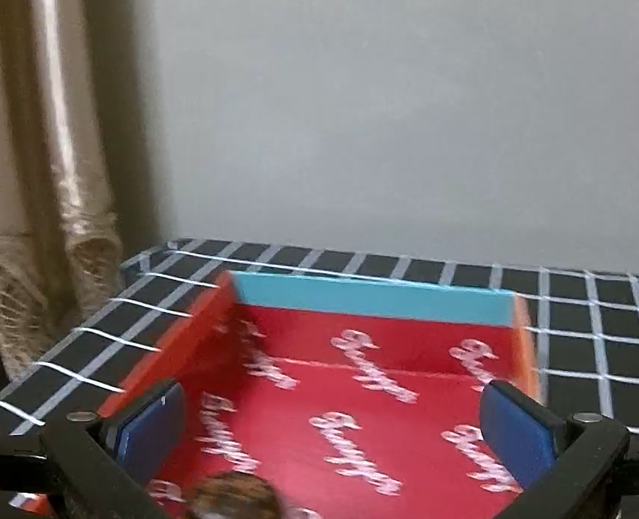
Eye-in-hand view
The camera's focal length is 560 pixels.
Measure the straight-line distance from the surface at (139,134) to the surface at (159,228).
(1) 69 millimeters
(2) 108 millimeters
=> 2
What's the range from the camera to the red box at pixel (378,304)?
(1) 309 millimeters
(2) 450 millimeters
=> 1
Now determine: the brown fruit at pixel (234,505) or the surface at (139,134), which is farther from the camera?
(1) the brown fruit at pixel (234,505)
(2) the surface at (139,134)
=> 2
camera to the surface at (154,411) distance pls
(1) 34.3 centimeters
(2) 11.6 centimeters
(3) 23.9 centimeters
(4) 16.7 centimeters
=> 2
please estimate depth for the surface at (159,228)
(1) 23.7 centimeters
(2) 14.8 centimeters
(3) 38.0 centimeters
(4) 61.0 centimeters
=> 4
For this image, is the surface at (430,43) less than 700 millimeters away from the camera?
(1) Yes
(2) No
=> 1
